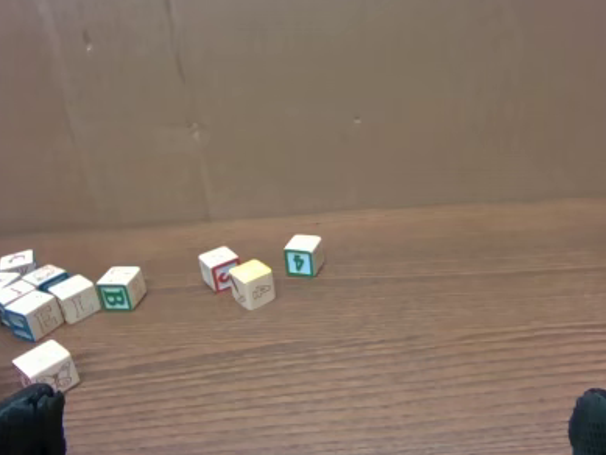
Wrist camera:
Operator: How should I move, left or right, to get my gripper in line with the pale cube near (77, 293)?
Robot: left
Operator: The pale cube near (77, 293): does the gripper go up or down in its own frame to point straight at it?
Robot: down
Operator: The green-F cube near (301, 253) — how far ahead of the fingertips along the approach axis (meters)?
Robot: around 0.359 meters
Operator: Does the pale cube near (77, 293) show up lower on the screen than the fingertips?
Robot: no
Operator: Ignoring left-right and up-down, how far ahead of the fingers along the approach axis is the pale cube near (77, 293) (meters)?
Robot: around 0.311 meters
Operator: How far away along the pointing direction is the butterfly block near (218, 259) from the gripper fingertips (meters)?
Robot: around 0.350 meters
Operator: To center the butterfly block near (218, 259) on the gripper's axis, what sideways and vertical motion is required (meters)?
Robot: left: 0.108 meters, down: 0.155 meters
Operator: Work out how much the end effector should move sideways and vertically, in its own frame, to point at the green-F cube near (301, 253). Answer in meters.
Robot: left: 0.030 meters, down: 0.153 meters
